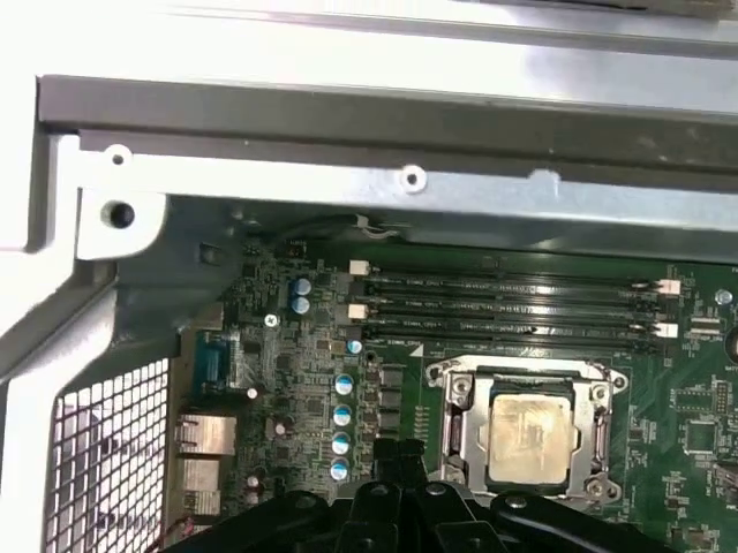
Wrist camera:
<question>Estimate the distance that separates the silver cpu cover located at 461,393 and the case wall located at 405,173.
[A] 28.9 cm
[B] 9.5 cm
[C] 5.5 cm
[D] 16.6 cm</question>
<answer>D</answer>
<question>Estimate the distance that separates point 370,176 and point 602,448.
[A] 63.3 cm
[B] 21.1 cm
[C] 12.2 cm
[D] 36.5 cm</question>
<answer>B</answer>
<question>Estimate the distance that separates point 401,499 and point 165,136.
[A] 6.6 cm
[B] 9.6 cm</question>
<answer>B</answer>
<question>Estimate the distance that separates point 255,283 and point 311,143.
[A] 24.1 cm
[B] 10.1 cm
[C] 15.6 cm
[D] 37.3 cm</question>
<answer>C</answer>
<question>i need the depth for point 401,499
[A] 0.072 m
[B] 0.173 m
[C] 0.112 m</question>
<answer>C</answer>
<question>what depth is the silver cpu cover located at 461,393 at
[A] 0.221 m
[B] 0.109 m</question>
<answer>A</answer>
